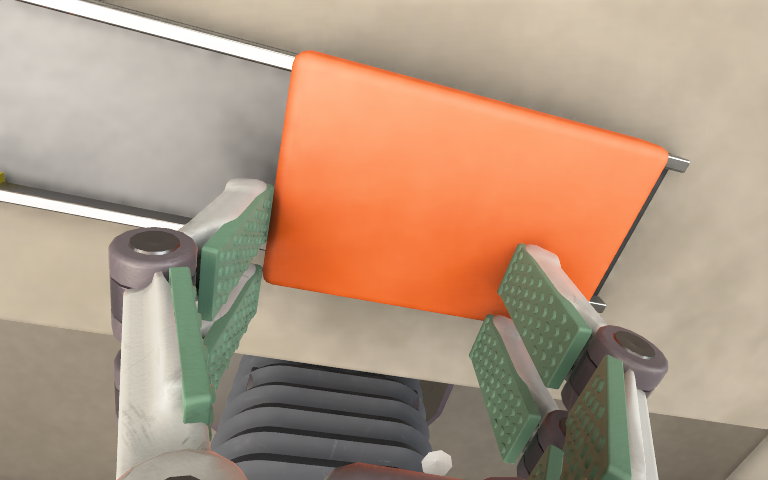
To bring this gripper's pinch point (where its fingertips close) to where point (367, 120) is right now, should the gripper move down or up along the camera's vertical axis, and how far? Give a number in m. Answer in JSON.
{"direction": "up", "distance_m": 0.053}

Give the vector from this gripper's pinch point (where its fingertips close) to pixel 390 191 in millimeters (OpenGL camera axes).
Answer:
(3, 34, 7)

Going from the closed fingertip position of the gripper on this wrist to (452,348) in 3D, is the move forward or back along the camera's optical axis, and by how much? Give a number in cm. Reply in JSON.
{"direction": "forward", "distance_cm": 6.3}

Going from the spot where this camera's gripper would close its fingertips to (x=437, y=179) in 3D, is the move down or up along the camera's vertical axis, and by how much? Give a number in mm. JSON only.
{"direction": "up", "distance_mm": 37}

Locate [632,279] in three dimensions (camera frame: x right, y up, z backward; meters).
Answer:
(0.112, -0.018, -0.186)

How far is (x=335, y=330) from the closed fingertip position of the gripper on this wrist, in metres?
0.06

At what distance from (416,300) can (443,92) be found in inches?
2.77

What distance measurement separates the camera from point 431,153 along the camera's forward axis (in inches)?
4.87

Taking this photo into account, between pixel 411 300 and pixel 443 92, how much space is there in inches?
2.77

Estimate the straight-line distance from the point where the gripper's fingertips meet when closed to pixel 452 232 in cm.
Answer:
3.1

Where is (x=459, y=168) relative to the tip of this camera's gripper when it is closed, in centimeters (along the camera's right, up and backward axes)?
(2.4, 4.0, 0.8)

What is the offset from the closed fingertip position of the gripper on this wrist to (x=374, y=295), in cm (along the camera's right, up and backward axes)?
(-0.3, -0.1, -1.0)

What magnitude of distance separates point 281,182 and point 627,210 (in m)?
0.11

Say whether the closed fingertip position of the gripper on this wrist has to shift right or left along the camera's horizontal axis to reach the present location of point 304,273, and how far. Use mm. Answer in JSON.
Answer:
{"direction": "left", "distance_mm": 26}

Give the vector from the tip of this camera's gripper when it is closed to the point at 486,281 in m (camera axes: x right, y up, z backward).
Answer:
(0.037, 0.004, -0.011)

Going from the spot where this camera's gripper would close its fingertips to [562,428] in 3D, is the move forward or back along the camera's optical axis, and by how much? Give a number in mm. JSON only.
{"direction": "back", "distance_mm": 27}

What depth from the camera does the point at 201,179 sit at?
14.9 cm

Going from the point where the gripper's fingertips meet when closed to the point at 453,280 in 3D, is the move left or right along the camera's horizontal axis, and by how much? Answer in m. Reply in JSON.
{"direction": "right", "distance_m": 0.025}

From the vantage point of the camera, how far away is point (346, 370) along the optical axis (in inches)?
25.15

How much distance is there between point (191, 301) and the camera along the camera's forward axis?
0.07m
